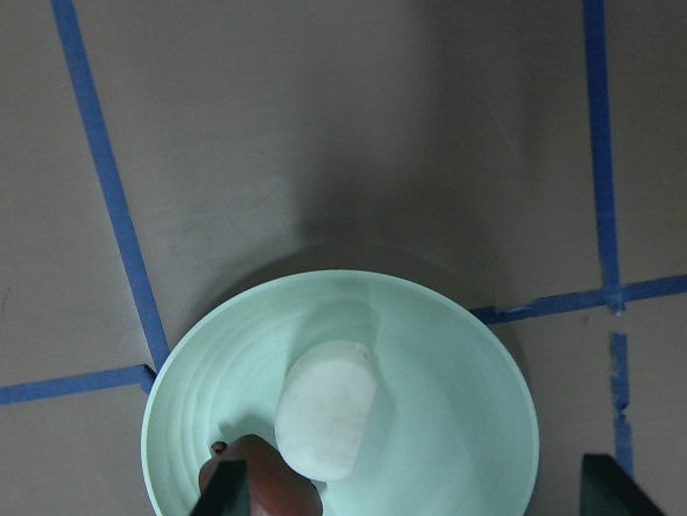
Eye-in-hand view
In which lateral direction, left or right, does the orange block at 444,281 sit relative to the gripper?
Not in frame
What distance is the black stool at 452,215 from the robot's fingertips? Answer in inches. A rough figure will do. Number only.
Black stool not visible
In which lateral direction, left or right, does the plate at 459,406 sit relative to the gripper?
right
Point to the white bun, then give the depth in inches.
328,410, 10 inches
